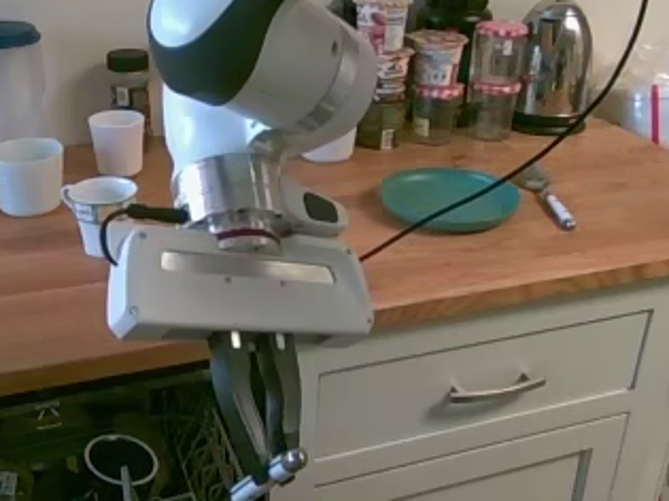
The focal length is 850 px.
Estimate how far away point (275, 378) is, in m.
0.581
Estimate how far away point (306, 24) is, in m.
0.560
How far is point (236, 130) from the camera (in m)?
0.630
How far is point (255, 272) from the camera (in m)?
0.606
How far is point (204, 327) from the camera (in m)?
0.599
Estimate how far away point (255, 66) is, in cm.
53.8
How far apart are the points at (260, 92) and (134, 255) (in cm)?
13.7
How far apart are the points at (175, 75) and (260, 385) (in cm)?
21.4
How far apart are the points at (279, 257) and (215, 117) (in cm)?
11.5
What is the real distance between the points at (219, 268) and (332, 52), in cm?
16.9
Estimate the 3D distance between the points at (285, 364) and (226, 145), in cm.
16.4
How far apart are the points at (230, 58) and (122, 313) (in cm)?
17.9
